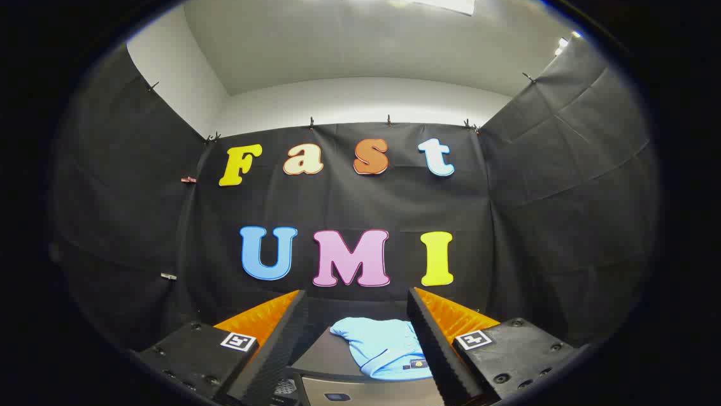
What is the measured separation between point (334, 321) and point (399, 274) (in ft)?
1.272

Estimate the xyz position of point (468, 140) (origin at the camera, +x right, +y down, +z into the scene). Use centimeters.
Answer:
(71.0, -47.1, 118.5)

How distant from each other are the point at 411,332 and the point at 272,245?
0.788m

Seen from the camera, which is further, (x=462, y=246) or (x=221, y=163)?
(x=221, y=163)

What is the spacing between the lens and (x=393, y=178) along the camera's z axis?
1084 millimetres

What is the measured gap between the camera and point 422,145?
1.168 metres

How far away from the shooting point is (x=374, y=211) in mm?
1011

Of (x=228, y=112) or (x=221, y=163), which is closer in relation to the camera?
(x=221, y=163)

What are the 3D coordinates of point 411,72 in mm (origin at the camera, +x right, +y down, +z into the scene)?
(628, -1846, 2050)

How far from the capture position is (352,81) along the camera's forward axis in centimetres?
216.1

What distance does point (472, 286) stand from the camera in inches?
32.51

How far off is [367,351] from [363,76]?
2824 millimetres

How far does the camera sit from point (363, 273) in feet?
2.902

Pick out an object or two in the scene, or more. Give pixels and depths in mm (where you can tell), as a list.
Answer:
- washing machine [321, 359]
- light blue garment [383, 347]: 337 mm

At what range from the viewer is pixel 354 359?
0.299m

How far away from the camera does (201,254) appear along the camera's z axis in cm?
91.4

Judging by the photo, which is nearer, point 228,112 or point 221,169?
point 221,169

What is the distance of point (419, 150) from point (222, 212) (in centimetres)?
122.9
